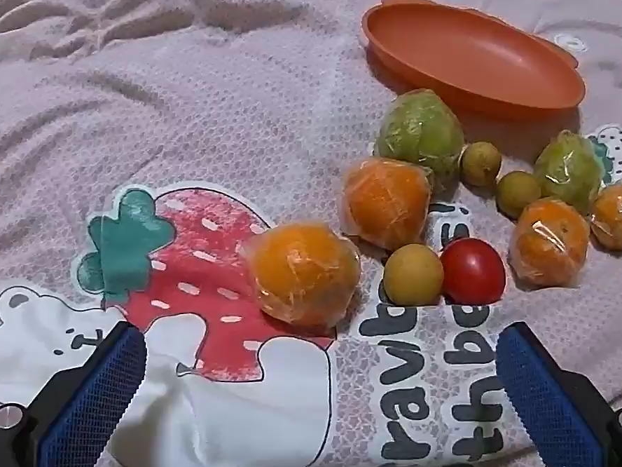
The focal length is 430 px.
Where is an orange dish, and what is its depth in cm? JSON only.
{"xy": [471, 58], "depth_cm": 28.7}
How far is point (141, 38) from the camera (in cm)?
26.9
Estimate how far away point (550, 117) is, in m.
0.223
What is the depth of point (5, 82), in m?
0.218
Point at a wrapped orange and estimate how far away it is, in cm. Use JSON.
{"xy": [305, 273], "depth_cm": 14.8}
